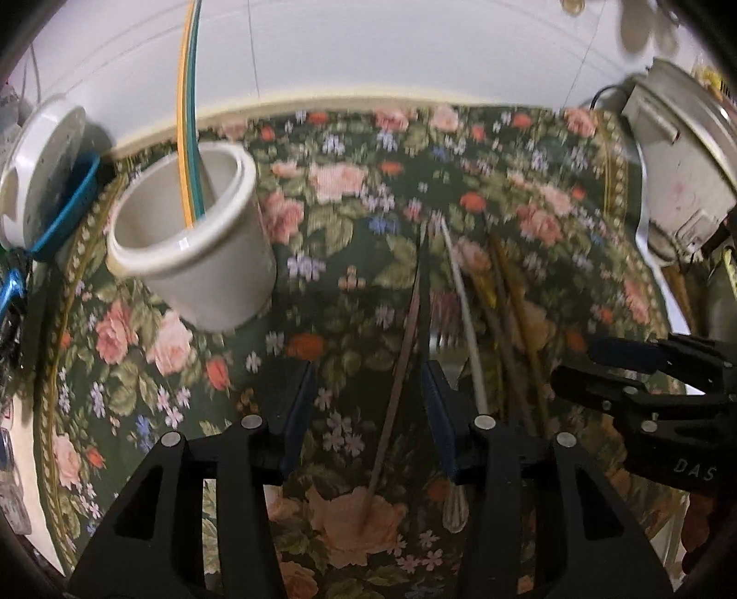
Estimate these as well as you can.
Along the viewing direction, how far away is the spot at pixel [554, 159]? 28.1 cm
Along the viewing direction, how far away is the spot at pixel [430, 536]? 12.5 cm
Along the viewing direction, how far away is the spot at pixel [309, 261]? 20.7 cm
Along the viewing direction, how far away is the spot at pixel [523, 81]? 26.1 cm
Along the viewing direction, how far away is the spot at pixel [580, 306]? 19.7 cm
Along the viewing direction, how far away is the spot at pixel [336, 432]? 15.4 cm
